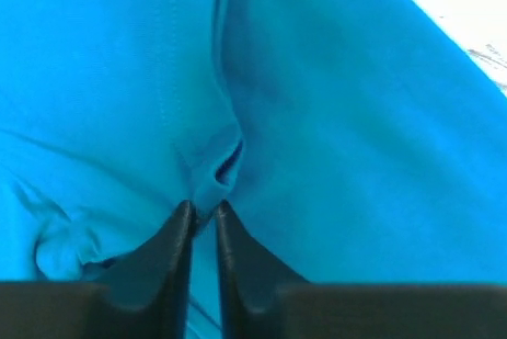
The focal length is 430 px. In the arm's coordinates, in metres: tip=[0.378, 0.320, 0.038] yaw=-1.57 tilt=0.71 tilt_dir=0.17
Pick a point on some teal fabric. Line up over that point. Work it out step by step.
Teal fabric: at (87, 58)
Where the gripper would land: (207, 202)
Offset right in the image ≈ -0.044 m
Offset up in the image ≈ 0.052 m
Image right, in the arm's axes = (cos(yaw), sin(yaw)) = (cos(-1.57), sin(-1.57)) = (0.001, -1.000)
Image up, in the arm's axes = (-sin(yaw), cos(yaw)) = (1.000, 0.001)
Move = offset right · image right + offset up · image up = -0.044 · (0.001, -1.000) + 0.052 · (1.000, 0.001) = (0.052, 0.044) m
New position = tip + move = (0.378, 0.320) + (0.052, 0.044) = (0.430, 0.364) m
Distance to move = √(0.052² + 0.044²) = 0.068 m
Lined up before moving (within 0.02 m)? 0.068 ≥ 0.02, so no
